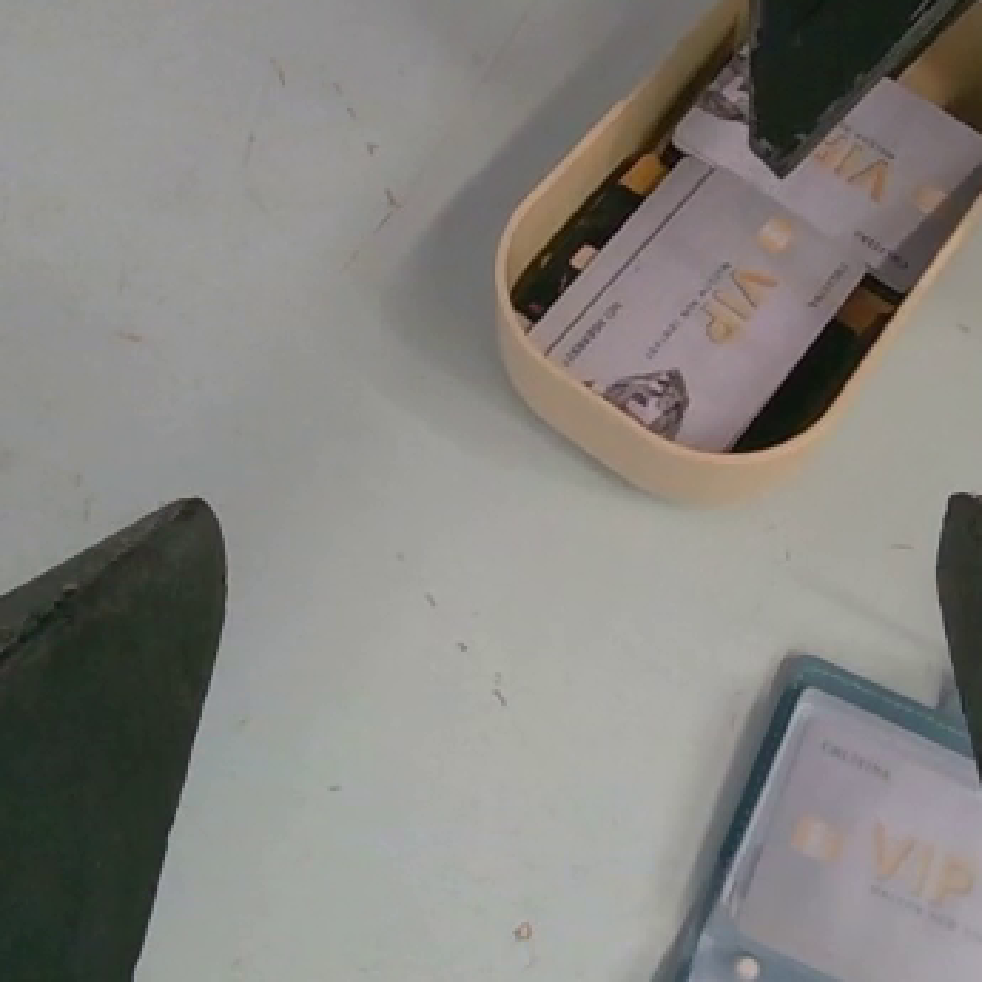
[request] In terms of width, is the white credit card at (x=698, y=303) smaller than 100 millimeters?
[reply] yes
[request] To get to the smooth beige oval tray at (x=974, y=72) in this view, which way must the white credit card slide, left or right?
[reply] right
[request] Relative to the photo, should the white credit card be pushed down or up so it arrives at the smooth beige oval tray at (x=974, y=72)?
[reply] up
